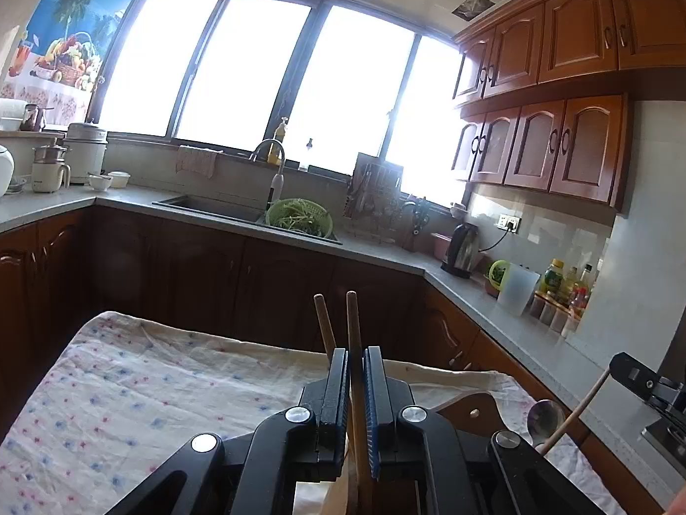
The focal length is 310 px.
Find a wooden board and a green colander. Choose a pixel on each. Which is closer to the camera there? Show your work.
Wooden board: at (470, 409), depth ≈ 17.2 cm
Green colander: at (298, 216), depth ≈ 136.4 cm
Comparison: 17.2 < 136.4
Closer to the camera: wooden board
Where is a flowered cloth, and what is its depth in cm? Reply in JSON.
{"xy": [119, 399], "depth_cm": 25.7}
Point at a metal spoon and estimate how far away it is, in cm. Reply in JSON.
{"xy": [543, 418], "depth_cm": 18.2}
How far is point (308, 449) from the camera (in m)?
0.072
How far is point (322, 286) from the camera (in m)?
1.186
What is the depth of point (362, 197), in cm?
148.1
